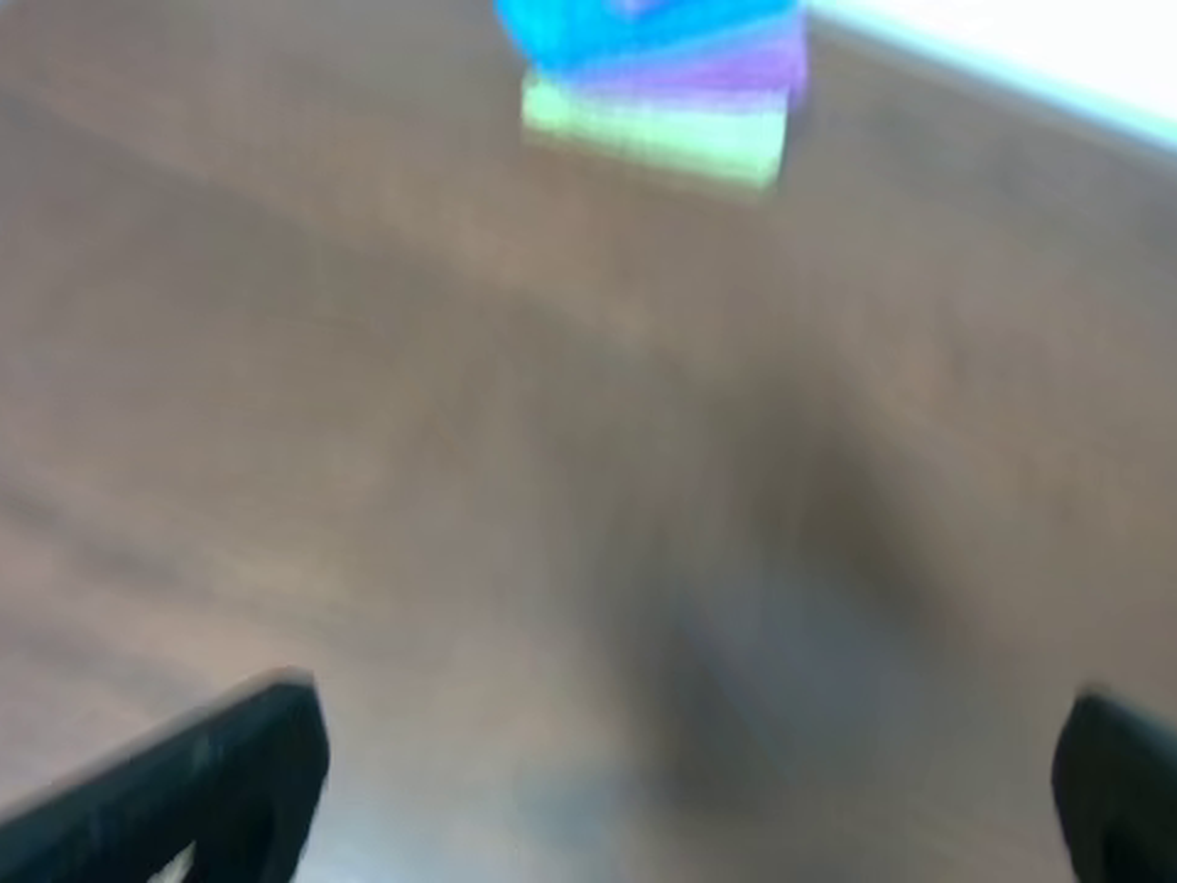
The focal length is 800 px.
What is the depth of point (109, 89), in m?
0.448
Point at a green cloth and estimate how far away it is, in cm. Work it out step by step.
Position in the image: (704, 143)
Edge pixels: (525, 123), (782, 143)
Size in the image = sqrt((782 - 525)**2 + (143 - 123)**2) = 258 px
Actual size ~ 15.6 cm
Depth = focal length * actual size / size in the image = 800 * 15.6 / 258 = 48.4 cm
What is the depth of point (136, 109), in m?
0.444
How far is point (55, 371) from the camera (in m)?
0.361
